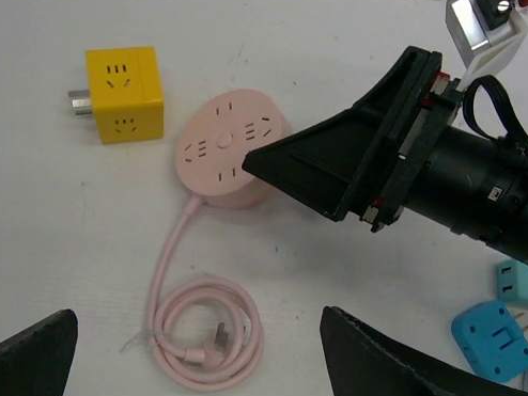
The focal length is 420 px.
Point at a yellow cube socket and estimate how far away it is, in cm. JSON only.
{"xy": [124, 99], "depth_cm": 33.7}
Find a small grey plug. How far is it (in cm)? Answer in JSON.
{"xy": [221, 334], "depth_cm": 34.3}
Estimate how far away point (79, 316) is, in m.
0.342
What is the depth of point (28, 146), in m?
0.376
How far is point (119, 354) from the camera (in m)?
0.338
